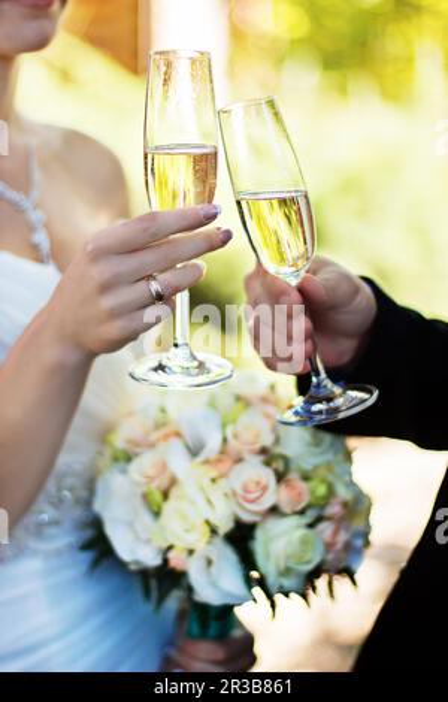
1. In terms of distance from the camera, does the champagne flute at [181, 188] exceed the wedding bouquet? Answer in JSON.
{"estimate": false}
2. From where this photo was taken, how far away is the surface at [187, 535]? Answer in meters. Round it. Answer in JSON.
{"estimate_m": 1.2}
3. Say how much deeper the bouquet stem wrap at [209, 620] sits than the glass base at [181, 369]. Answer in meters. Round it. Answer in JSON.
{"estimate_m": 0.2}
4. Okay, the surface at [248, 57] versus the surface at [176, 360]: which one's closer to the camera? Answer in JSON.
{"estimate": "surface at [176, 360]"}
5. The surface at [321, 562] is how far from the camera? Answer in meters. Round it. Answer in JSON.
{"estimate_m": 1.3}
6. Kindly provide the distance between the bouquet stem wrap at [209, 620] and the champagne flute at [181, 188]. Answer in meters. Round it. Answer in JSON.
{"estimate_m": 0.4}
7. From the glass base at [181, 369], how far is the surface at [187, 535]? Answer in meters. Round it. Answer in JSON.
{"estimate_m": 0.2}
